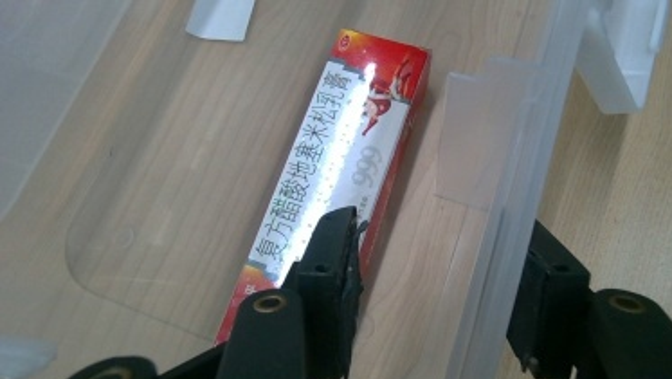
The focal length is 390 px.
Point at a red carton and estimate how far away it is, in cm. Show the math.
Position in the image: (348, 148)
Opposite edges: (280, 179), (380, 220)
Apparent size = √((380 - 280)² + (220 - 179)²) = 108 px
Actual size ≈ 4.2 cm
Distance from the camera = focal length · actual size / apparent size = 390 · 4.2 / 108 = 15.2 cm
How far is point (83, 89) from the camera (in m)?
0.202
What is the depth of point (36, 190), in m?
0.190
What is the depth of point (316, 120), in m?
0.155
